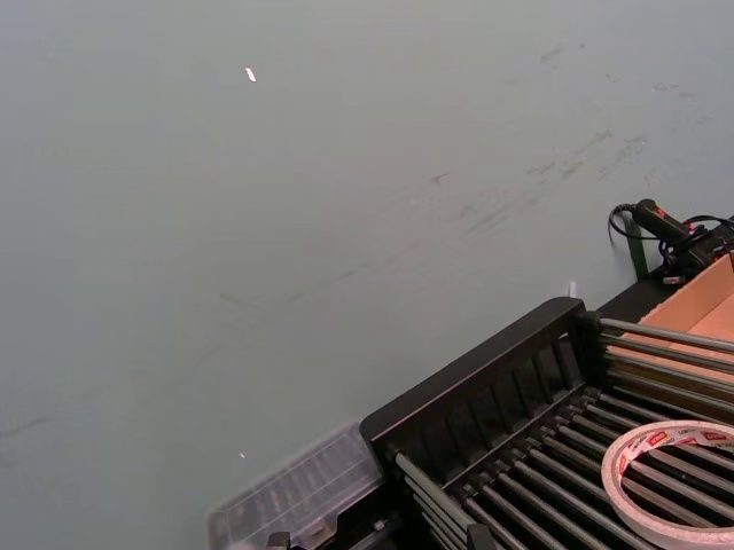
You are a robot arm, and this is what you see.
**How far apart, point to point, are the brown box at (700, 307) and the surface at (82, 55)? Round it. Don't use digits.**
sixty-one centimetres

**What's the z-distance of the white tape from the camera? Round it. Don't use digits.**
thirty-two centimetres

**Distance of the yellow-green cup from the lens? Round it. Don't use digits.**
not visible

